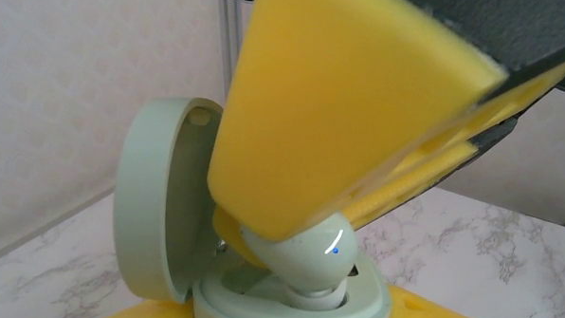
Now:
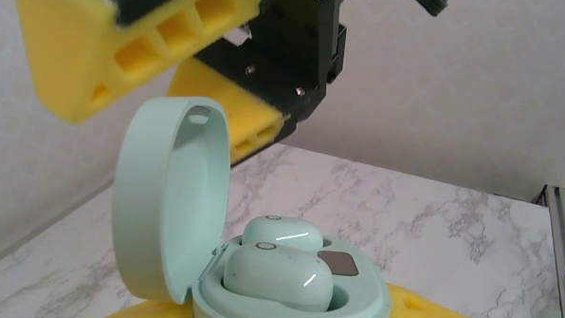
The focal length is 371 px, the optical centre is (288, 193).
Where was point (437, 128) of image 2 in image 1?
hidden
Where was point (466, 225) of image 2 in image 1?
[496, 243]
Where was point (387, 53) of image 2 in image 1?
hidden
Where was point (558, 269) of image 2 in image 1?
out of view
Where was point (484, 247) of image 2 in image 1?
[514, 267]
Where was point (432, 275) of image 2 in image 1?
[459, 291]
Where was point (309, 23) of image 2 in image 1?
moved
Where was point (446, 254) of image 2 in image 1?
[474, 271]
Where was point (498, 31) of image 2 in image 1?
hidden
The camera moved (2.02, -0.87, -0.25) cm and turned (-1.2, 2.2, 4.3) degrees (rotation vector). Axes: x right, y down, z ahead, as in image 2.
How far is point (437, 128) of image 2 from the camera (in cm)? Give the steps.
In image 1: hidden, so can't triangulate
Depth ≈ 68.5 cm
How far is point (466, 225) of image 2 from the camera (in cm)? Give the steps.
In image 1: (496, 243)
Lens distortion: small
With the camera's turn undone = (496, 243) rotated by (1.2, -2.2, -4.3) degrees = (480, 219)
Disparity in x = 480 − 466 = 14 px
Pixels from centre = 480 − 288 = 192 px
Depth = (focal length × move right − pixels from centre × move ahead) / disparity = (371 × 2.02 − 192 × (-0.25)) / 14 = (749.42 − (-48)) / 14 = 797.42 / 14 = 57.0 cm
